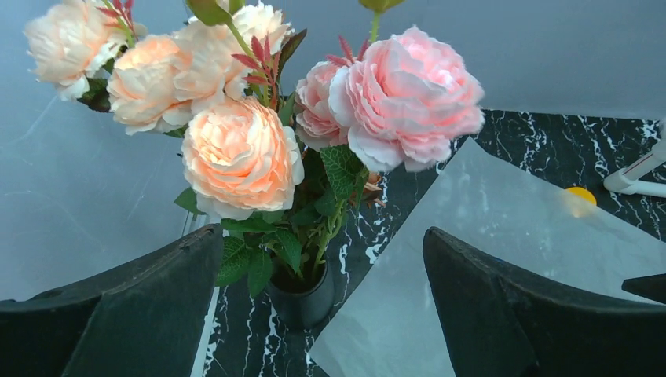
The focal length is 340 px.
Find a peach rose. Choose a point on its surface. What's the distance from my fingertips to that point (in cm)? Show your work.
Where the fingertips would meet: pixel (321, 232), depth ≈ 14.9 cm
Peach rose: pixel (241, 156), depth ≈ 17.2 cm
Ahead = object depth - fingertip depth = 17.2 - 14.9 = 2.3 cm
Right of the fingertips ≈ -4.1 cm
Down from the fingertips ≈ -3.6 cm
Total distance = √(ahead² + right² + down²) = √(2.3² + (-4.1)² + (-3.6)²) = 5.9 cm
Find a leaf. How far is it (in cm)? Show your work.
Position in the image: (260, 271)
Opposite edges: (251, 297), (266, 252)
Apparent size = √((266 - 251)² + (297 - 252)²) = 47 px
Real size ≈ 3.9 cm
Distance = focal length · real size / apparent size = 340 · 3.9 / 47 = 28.2 cm
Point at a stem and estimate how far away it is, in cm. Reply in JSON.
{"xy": [375, 17], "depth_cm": 17.7}
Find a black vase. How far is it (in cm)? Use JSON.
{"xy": [301, 308], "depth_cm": 41.0}
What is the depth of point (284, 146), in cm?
19.5
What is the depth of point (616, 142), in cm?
70.9
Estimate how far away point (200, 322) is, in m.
0.125
